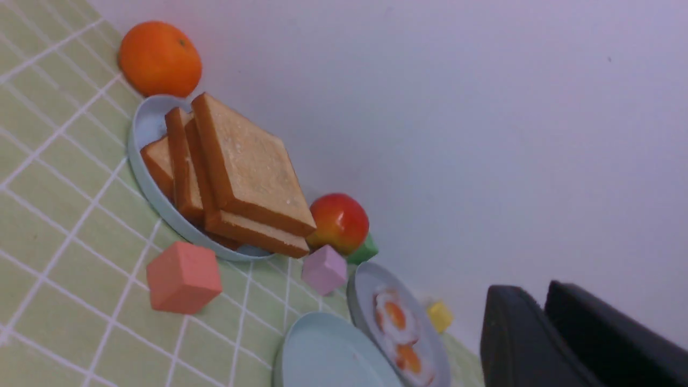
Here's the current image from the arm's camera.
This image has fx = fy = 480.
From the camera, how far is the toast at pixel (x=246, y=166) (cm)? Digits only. 41.6
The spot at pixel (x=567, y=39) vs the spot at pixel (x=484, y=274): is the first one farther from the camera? No.
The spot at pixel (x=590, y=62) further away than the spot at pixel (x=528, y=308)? Yes.
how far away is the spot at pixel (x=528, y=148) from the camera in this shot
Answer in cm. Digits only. 61.1
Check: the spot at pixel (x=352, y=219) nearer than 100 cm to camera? Yes.
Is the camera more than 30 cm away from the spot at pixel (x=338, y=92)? Yes.
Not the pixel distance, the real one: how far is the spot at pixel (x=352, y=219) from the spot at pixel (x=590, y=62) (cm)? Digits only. 32.7
